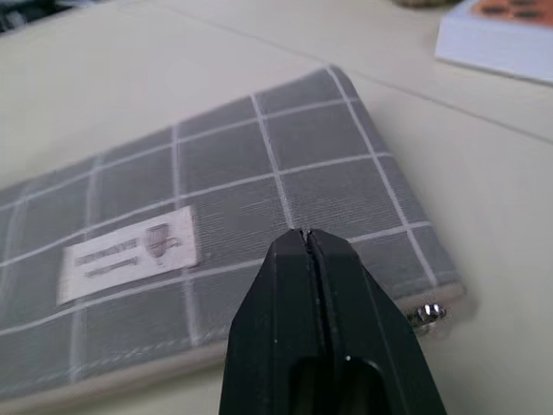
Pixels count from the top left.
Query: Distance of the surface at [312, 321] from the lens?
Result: ~0.062 metres
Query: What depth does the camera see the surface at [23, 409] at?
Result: ~0.115 metres
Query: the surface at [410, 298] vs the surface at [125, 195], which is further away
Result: the surface at [125, 195]
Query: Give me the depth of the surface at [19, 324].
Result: ~0.130 metres
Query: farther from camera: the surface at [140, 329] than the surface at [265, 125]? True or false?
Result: false
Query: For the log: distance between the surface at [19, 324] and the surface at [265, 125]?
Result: ~0.120 metres
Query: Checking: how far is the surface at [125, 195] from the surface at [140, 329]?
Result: ~0.064 metres
